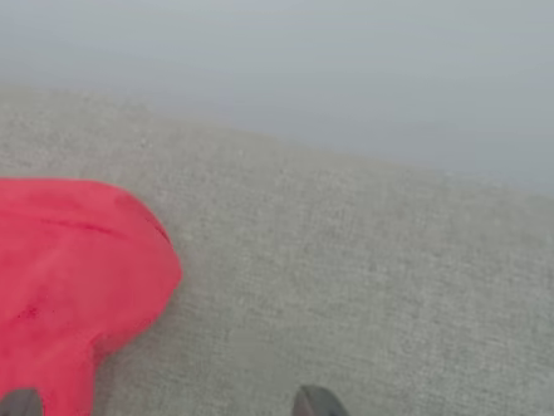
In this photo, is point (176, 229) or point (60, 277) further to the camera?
point (176, 229)

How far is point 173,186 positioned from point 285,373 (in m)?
0.088

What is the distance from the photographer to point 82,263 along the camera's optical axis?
0.641 ft

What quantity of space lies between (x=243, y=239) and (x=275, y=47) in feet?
0.642

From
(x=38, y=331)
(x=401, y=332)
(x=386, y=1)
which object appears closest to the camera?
(x=38, y=331)

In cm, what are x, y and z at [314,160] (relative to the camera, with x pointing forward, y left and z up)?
(27.0, -1.5, 1.9)

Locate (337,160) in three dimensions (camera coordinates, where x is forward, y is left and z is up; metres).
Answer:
(0.272, -0.024, 0.019)

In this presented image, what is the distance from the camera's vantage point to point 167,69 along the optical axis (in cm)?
42.8

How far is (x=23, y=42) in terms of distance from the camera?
42.5 centimetres

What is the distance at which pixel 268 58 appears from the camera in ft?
1.351

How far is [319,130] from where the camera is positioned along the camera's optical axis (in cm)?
45.2

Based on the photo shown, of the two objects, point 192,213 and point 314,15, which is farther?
point 314,15

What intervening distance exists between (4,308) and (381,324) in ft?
0.429

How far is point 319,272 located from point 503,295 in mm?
66

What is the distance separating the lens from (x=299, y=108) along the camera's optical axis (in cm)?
44.0

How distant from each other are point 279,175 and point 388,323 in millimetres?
74

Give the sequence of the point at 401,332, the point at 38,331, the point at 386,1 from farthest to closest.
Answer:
the point at 386,1, the point at 401,332, the point at 38,331

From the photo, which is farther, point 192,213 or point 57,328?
point 192,213

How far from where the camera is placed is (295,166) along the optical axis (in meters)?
0.267

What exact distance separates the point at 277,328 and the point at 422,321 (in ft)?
0.171

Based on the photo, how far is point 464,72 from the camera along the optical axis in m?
0.400

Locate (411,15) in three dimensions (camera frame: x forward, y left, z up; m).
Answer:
(0.375, -0.070, 0.102)

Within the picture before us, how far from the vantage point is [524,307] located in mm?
243
